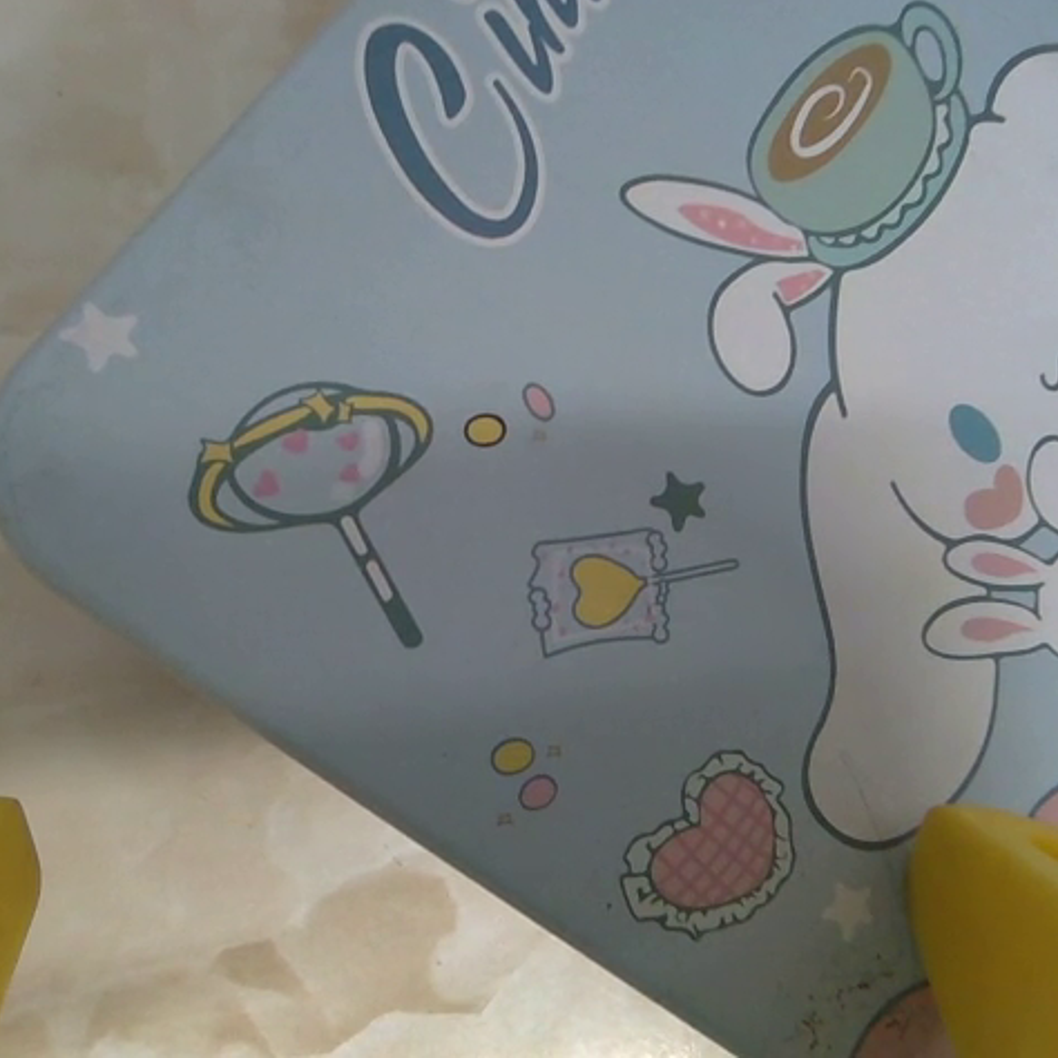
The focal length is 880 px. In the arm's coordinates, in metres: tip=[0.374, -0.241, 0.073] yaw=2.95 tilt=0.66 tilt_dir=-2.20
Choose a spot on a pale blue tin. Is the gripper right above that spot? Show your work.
Pale blue tin: pixel (436, 525)
Going straight down, the gripper lands at: (470, 850)
Error right in the picture ≈ -0.008 m
Error up in the picture ≈ 0.033 m
Picture right, in the arm's axes = (cos(yaw), sin(yaw)) = (cos(2.95), sin(2.95)) = (-0.982, 0.190)
Picture up, in the arm's axes = (-sin(yaw), cos(yaw)) = (-0.190, -0.982)
Move = error right × picture right + error up × picture up = -0.008 × (-0.982, 0.190) + 0.033 × (-0.190, -0.982) = (0.002, -0.034) m
New position = tip + move = (0.374, -0.241) + (0.002, -0.034) = (0.376, -0.275) m
Length of the move = √(0.002² + (-0.034)²) = 0.034 m
Lined up (within 0.02 m)? 0.034 ≥ 0.02, so no
